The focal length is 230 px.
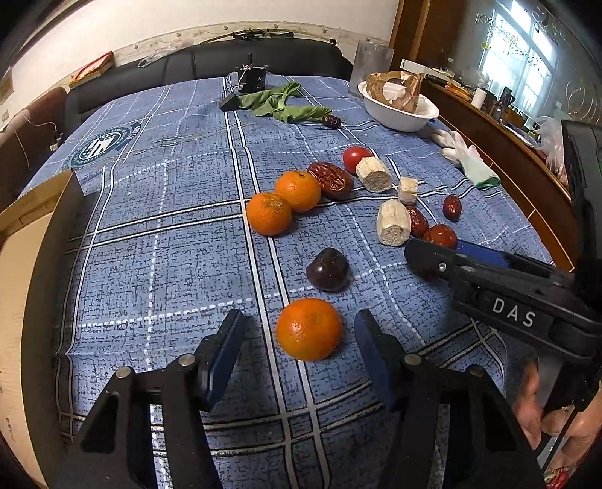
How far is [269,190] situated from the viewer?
19.6cm

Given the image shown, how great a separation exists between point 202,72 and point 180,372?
134.0 centimetres

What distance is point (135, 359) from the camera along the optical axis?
99 mm

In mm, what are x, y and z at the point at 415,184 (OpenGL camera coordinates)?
(109, 65, -192)

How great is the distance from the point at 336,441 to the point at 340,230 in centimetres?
14.4

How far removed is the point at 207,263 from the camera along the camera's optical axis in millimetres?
145

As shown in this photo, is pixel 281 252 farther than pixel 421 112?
No

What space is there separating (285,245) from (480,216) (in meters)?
0.246

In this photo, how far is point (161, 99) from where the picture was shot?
14.30 inches

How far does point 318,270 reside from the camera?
134 mm

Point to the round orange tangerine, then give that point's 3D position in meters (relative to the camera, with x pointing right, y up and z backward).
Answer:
(309,328), at (0.005, -0.035, -0.103)

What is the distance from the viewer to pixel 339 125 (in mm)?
296

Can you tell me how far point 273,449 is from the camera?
3.27 inches

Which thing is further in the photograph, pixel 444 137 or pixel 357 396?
pixel 444 137

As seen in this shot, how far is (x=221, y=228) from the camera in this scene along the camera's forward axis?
16.4 cm

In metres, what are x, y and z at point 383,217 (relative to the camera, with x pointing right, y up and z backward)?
(0.063, 0.027, -0.166)

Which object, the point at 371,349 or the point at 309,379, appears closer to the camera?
the point at 371,349
